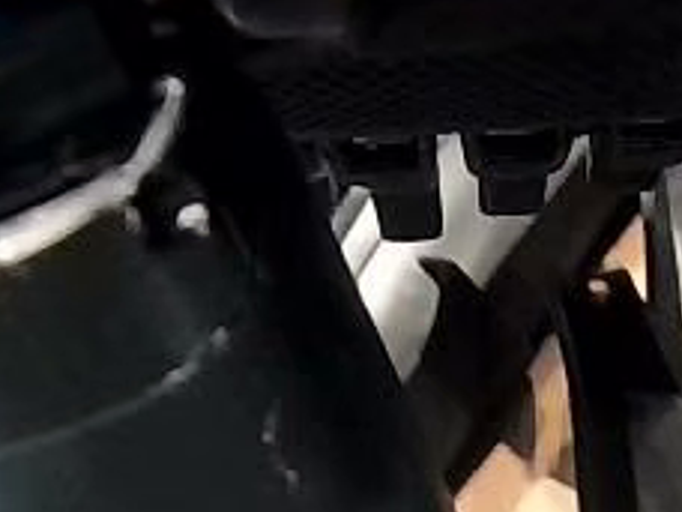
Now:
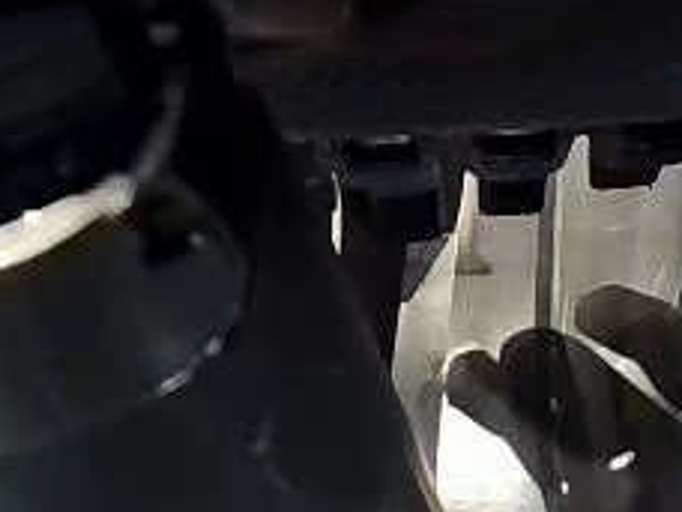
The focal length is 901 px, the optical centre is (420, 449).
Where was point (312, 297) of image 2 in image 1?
on the gripper
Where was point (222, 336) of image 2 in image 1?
on the gripper
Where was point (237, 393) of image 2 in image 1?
on the gripper
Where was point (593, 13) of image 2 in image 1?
on the gripper
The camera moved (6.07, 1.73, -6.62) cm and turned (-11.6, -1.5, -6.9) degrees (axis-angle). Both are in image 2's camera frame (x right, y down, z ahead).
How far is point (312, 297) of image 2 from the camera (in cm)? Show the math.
Same point in image 1: it moves with the camera, so can't triangulate
Depth ≈ 6.1 cm
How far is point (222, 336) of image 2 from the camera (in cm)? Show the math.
Same point in image 1: it moves with the camera, so can't triangulate
Depth ≈ 5.7 cm
